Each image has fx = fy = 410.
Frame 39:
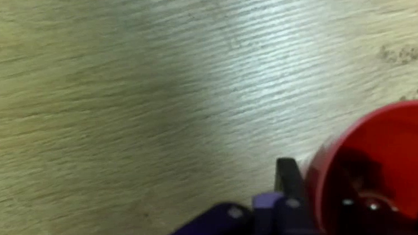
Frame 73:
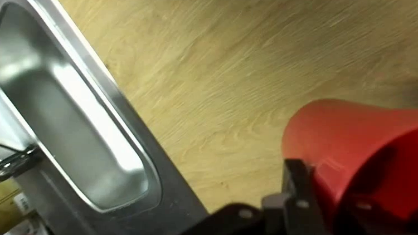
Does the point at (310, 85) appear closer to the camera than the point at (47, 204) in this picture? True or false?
True

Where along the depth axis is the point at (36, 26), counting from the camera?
Close to 704 millimeters.

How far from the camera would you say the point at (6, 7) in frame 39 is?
It's roughly 267 millimeters from the lens.

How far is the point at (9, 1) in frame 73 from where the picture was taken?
Close to 711 millimeters.

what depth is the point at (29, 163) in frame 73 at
The camera is 1042 millimeters from the point at (29, 163) in frame 73.

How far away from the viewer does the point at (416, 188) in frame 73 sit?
184 millimeters or so.

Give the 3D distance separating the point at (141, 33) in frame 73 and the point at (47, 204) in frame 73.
My estimate is 799 millimeters.

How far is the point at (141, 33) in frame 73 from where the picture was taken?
Close to 533 millimeters.

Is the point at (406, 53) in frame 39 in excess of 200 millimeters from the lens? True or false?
True

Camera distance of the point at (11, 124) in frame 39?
About 255 millimeters from the camera.

